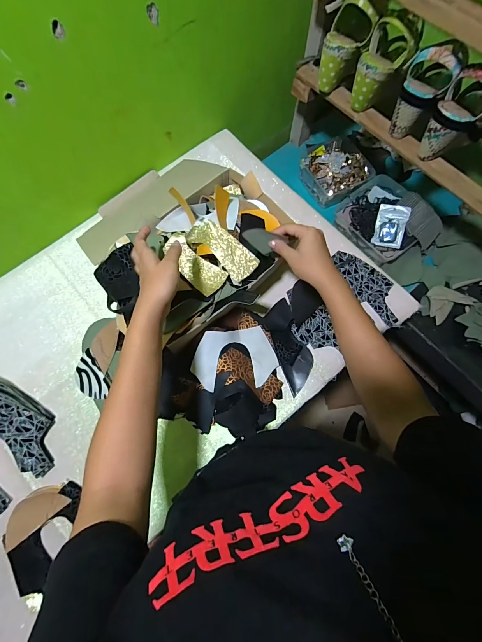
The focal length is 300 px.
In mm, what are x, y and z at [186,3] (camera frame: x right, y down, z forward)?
(-87, -508, 466)

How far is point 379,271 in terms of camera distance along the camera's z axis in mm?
616

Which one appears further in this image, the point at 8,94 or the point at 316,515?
the point at 8,94

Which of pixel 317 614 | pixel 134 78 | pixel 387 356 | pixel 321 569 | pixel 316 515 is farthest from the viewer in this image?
pixel 134 78

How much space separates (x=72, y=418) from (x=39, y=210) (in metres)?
0.411

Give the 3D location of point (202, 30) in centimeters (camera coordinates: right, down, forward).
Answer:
(-6.8, -51.3, 51.7)

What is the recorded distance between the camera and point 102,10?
40.7 cm

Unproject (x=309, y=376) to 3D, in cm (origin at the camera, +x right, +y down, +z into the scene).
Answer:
(13.3, 10.6, 57.8)

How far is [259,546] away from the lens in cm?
19.0

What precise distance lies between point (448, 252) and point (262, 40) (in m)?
0.654

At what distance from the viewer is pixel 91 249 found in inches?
22.40

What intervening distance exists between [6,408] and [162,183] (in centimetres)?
54.3

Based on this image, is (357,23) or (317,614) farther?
(357,23)

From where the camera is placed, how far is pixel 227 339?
1.847 feet

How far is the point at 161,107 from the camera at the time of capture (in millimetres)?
580

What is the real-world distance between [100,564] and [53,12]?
0.619 m

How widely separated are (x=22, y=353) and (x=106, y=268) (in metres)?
0.260

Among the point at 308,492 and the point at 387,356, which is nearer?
the point at 308,492

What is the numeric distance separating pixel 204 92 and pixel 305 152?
380 mm

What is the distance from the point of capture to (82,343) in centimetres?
58.1

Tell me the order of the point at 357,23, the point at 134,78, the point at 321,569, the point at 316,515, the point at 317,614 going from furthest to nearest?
the point at 357,23
the point at 134,78
the point at 316,515
the point at 321,569
the point at 317,614

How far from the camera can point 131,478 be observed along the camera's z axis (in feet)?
0.998

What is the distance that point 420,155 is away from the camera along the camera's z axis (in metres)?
0.559
